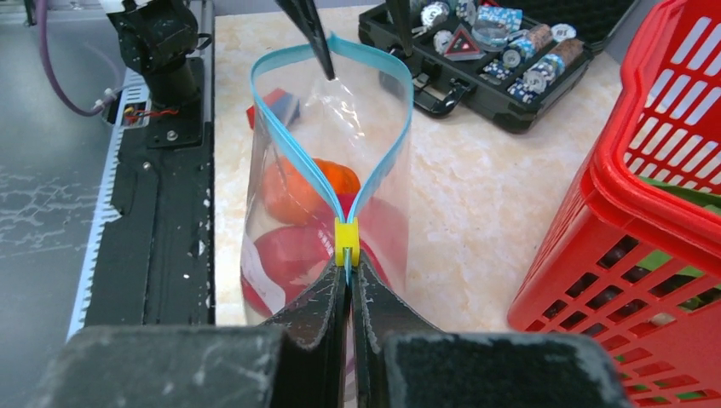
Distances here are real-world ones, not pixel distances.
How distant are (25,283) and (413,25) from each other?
0.630 metres

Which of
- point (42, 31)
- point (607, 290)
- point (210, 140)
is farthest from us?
point (210, 140)

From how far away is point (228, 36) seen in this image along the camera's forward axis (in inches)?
25.76

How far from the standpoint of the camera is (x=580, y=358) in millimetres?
32

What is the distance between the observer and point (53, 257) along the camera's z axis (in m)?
0.384

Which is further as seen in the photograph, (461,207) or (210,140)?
(210,140)

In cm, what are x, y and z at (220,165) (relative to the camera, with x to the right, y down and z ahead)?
(-18.2, -5.0, 47.7)

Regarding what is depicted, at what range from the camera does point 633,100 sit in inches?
8.15

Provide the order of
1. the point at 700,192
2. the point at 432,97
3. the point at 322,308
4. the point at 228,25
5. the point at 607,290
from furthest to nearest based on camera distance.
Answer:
the point at 228,25 > the point at 432,97 > the point at 700,192 > the point at 607,290 > the point at 322,308

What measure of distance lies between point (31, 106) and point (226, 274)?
40.6 cm

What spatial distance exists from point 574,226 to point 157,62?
47.2 cm

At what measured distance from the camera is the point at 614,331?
0.258m

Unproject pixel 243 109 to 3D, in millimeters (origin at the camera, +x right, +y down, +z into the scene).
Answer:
(-172, -139, 542)

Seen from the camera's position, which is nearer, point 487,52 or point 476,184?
point 476,184

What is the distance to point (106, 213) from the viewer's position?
1.376 ft

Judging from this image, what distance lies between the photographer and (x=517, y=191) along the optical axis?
18.71 inches

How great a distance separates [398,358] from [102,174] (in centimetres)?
53.2

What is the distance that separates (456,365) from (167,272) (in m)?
0.415

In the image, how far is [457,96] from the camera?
1.745 feet

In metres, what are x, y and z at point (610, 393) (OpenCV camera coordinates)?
(0.021, 0.016, 0.030)

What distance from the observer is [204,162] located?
477 mm

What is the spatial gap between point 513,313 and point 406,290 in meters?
0.106

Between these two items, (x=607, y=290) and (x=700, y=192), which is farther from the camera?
(x=700, y=192)
